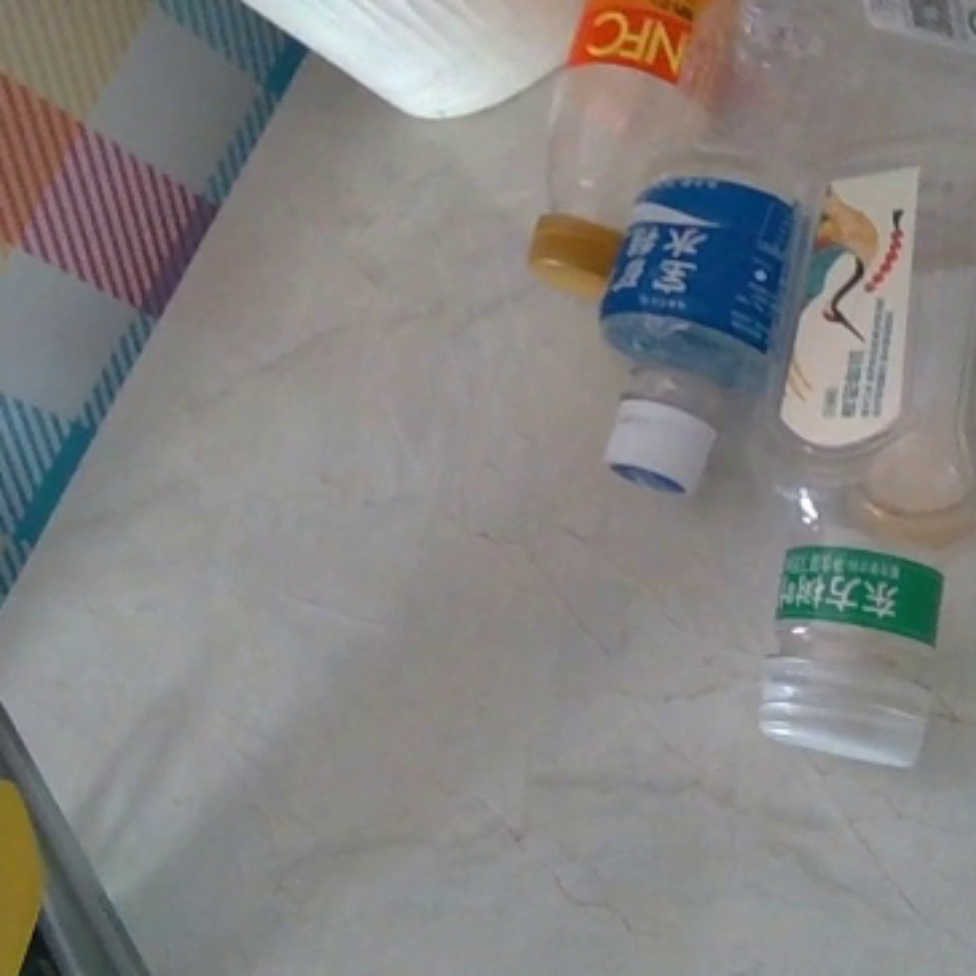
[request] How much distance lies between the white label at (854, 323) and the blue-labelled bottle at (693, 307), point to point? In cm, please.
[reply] Looks like 5.2 centimetres.
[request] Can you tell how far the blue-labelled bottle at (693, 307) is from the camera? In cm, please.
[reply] It's about 30.7 centimetres away.
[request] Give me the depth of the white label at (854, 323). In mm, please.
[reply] That's 269 millimetres.
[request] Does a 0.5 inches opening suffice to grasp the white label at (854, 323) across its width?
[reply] nope
